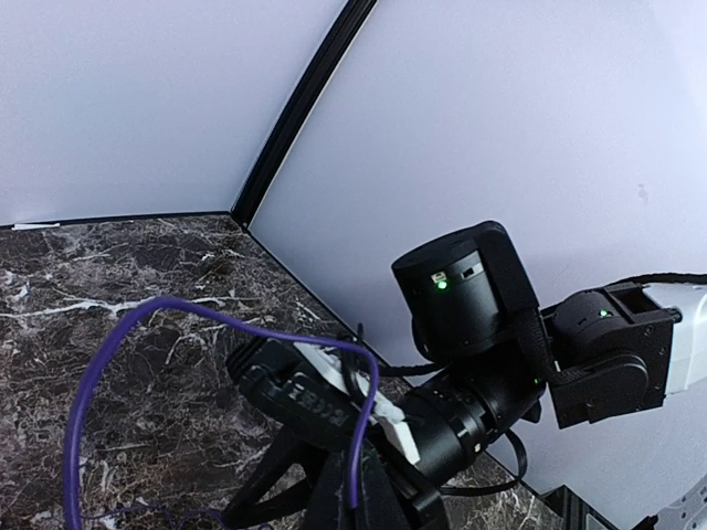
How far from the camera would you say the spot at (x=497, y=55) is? 44.0cm
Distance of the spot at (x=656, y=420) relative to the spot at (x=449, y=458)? 46.6cm
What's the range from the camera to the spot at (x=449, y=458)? 17.4cm
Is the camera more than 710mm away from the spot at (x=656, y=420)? no
